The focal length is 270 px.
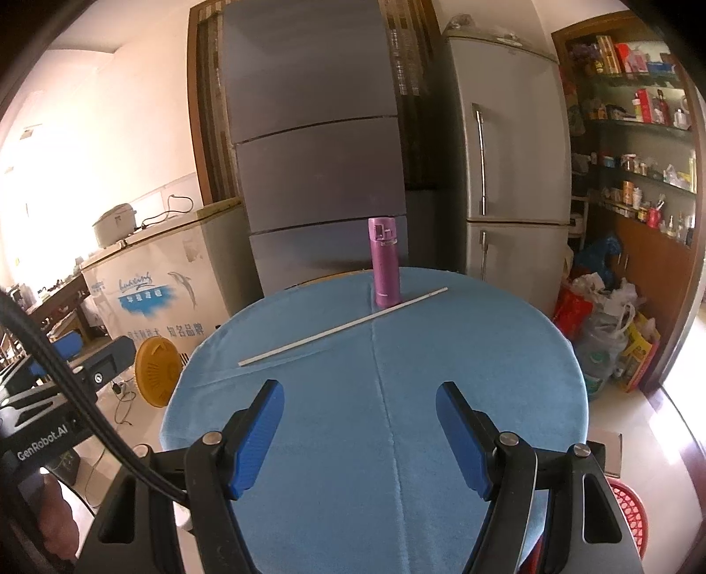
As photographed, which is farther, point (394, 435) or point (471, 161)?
point (471, 161)

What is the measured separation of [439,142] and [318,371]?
121.8 centimetres

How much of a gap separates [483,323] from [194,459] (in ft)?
2.006

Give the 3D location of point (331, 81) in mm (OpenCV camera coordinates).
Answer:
(-82, -735, 632)

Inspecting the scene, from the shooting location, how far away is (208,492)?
5.5cm

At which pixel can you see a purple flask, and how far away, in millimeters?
[384, 261], 625 millimeters

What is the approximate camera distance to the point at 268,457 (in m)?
0.346

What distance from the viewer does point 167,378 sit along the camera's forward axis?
1024 mm

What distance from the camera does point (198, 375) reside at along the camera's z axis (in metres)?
0.518

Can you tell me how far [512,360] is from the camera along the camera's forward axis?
456mm

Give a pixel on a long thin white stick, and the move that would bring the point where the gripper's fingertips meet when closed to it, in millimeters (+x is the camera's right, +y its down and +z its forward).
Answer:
(342,326), offset (-34, 0, 495)

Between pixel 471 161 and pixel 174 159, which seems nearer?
pixel 471 161

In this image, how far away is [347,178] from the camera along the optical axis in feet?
2.664

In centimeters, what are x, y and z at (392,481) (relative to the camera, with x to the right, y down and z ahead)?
(4.5, 22.1, 30.2)

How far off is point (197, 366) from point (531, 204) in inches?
48.18

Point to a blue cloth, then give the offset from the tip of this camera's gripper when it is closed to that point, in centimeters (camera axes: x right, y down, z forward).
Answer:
(353, 463), offset (-0.6, 17.2, 20.2)

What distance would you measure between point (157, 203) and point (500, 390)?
2.127 meters

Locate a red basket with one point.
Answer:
(627, 507)

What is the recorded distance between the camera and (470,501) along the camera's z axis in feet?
0.835

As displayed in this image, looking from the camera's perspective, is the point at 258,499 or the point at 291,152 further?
the point at 291,152

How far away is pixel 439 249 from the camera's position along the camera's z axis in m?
1.533
